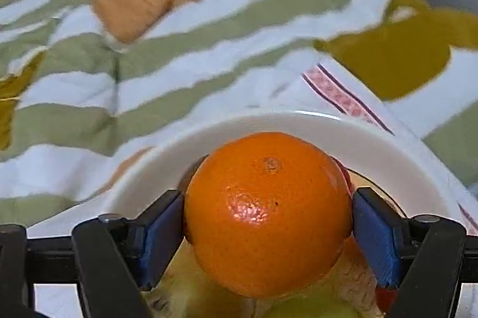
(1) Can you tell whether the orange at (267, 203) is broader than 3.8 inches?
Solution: no
